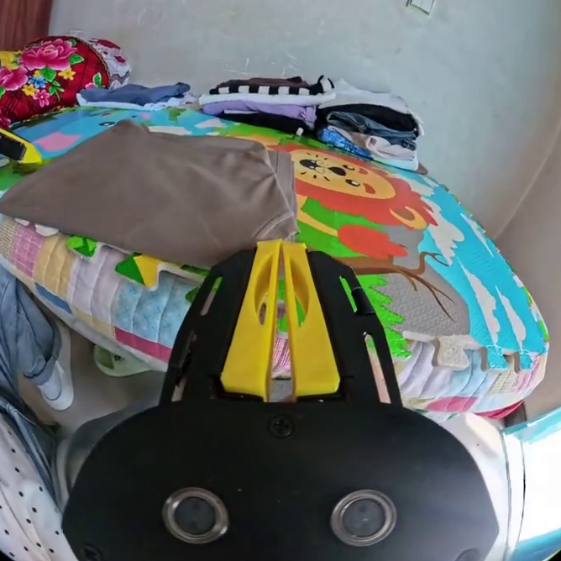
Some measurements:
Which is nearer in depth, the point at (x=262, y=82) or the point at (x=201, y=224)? The point at (x=201, y=224)
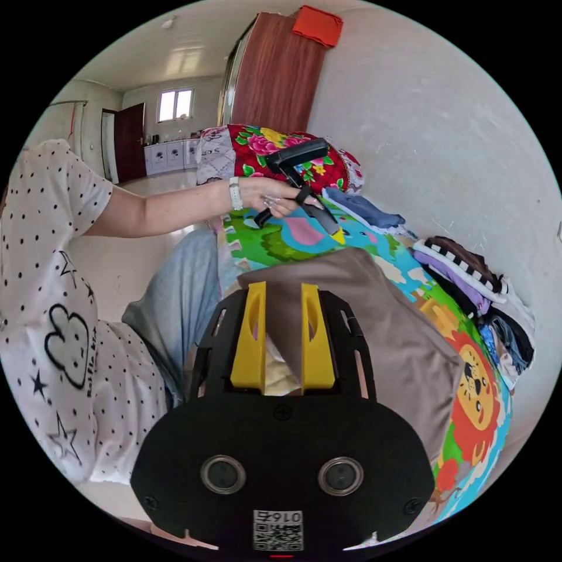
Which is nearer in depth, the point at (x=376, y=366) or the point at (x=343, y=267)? The point at (x=376, y=366)
